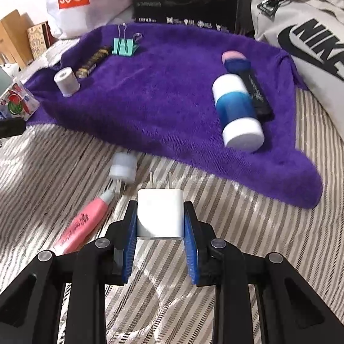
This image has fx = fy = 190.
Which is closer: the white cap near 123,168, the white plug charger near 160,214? Pretty sure it's the white plug charger.
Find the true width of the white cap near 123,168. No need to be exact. Best guess: 2 cm.
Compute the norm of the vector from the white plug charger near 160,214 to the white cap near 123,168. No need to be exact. Roughly 7 cm in a straight line.
